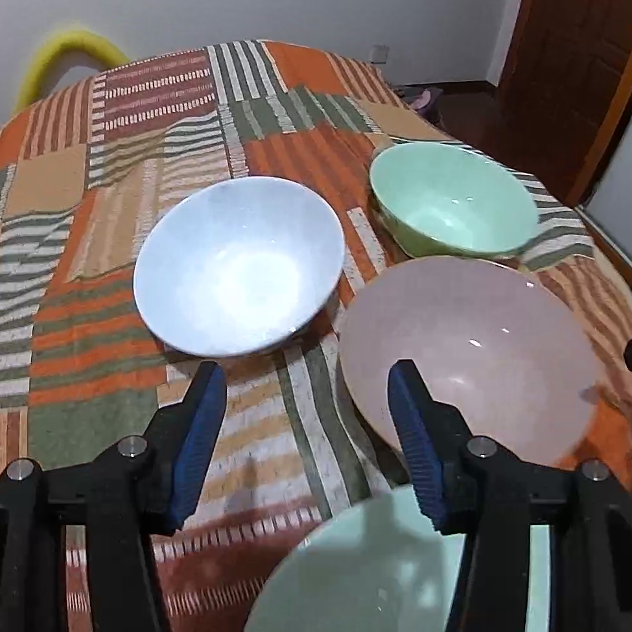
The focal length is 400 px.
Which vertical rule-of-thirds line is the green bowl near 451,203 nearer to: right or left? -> right
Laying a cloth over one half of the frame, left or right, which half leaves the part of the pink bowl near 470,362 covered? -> right
